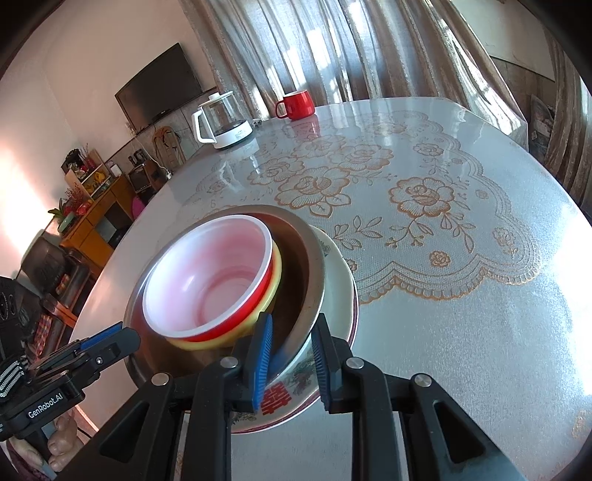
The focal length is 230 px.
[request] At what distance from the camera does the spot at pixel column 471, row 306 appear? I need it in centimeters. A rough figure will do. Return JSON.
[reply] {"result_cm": 14}
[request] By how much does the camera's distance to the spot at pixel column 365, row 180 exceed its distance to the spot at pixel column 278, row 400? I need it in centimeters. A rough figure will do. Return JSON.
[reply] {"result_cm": 18}
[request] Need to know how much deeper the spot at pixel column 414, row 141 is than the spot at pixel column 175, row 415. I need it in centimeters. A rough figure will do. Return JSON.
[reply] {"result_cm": 28}
